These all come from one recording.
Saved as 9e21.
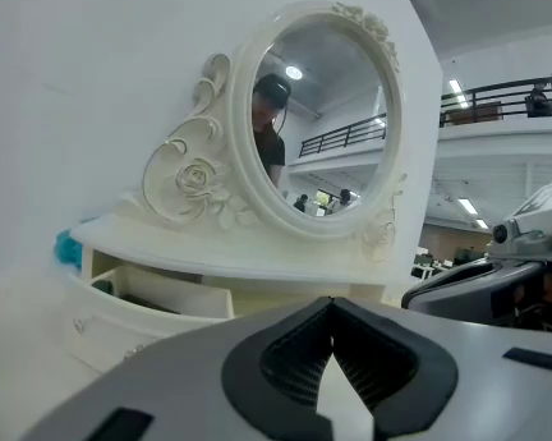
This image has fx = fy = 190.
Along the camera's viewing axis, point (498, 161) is 1420 millimeters out.
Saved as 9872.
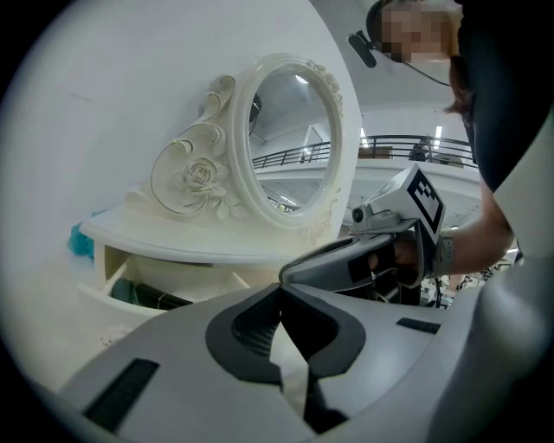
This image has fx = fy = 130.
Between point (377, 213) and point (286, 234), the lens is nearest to point (377, 213).
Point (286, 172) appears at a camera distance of 4194 millimeters.
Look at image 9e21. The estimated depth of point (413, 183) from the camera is 582 millimeters.
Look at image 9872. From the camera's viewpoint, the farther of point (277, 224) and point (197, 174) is point (277, 224).
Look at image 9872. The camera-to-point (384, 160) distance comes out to 2091 millimeters.
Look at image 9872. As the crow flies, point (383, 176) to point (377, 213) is 2964 millimeters.
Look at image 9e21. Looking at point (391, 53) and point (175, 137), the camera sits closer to point (175, 137).
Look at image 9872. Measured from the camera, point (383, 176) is 2144 millimeters away.
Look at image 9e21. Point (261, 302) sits 368 millimeters from the camera.
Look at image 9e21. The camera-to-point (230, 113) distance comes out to 318 millimeters.
